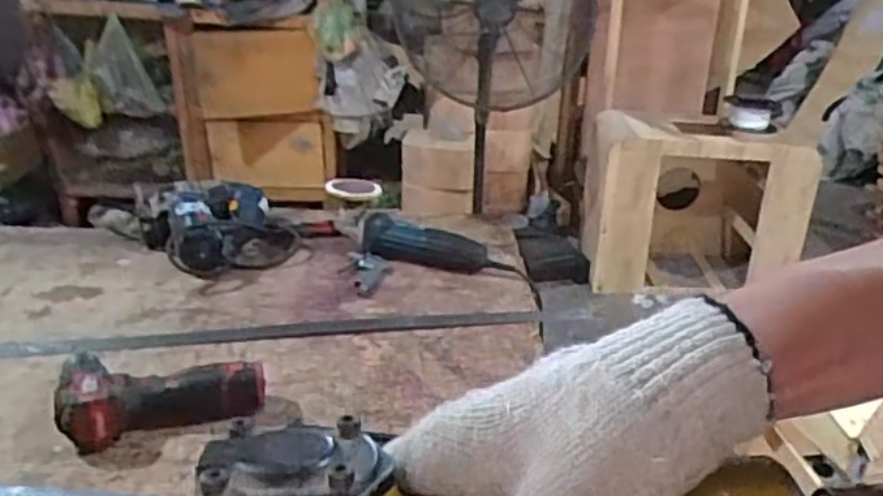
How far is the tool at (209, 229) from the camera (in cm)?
124.2
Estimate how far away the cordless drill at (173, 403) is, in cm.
87.2
